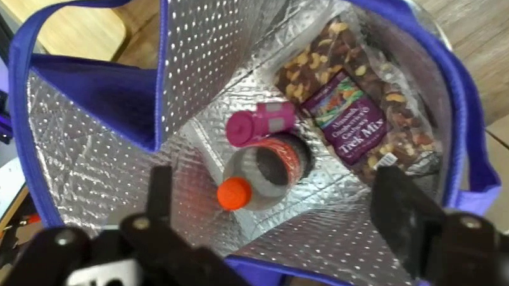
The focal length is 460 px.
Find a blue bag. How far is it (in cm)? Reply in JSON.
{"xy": [463, 109], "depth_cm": 22.2}
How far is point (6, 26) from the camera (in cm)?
69.1
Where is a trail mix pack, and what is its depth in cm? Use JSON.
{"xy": [346, 115], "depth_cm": 54.7}
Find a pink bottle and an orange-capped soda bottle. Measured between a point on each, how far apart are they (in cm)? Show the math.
Pink bottle: pixel (258, 122), depth ≈ 58.4 cm
Orange-capped soda bottle: pixel (271, 169), depth ≈ 47.2 cm
Gap in the image plane ≈ 5.4 cm
Depth gap = 58.4 - 47.2 = 11.2 cm
Straight-line distance = √(gap in the image plane² + depth gap²) = √(5.4² + 11.2²) = 12.4 cm
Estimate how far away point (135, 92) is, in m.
0.405
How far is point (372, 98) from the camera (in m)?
0.535
